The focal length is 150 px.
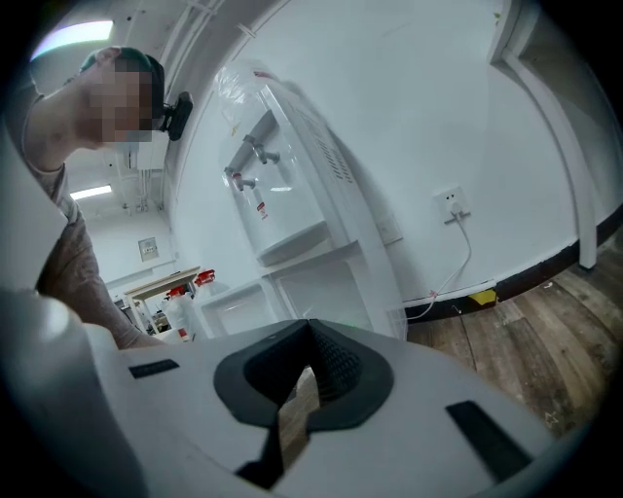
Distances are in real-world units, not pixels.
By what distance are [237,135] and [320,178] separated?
30.3 centimetres

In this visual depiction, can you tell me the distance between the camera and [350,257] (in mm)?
283

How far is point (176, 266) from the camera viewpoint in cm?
308.2

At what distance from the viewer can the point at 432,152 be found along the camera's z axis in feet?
1.04

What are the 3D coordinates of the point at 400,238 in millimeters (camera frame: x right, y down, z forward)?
(288, -20, 426)

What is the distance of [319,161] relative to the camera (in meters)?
0.27

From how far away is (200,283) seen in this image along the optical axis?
79.2 cm

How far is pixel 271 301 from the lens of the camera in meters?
0.42

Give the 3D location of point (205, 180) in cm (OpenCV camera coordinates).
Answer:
(-98.7, -61.3, 115.3)

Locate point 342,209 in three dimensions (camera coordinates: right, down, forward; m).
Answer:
(0.058, -0.065, 0.260)

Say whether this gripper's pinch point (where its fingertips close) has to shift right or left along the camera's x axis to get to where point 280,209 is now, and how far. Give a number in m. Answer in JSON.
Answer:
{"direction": "left", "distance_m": 0.064}

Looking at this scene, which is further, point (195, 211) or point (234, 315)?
point (195, 211)

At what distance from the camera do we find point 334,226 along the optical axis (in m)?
0.25

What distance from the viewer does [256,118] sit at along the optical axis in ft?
0.91

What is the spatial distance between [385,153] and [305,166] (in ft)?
1.07

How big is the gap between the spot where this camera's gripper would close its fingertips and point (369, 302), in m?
0.23

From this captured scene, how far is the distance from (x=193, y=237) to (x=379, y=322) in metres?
2.29

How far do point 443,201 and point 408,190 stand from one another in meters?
0.11

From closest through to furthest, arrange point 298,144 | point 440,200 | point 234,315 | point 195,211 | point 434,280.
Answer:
1. point 298,144
2. point 440,200
3. point 434,280
4. point 234,315
5. point 195,211

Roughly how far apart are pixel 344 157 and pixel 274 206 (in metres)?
0.32

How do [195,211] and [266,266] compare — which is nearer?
[266,266]

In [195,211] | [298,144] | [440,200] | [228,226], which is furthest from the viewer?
[195,211]

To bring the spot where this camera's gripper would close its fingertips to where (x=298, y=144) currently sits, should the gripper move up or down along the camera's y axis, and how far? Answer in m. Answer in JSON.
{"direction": "up", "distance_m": 0.245}

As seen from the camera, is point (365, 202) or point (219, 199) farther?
point (219, 199)

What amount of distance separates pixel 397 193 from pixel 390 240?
0.504 feet

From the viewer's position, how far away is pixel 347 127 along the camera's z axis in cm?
43.4

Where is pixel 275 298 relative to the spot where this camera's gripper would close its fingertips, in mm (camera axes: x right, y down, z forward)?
(-96, 107, 315)
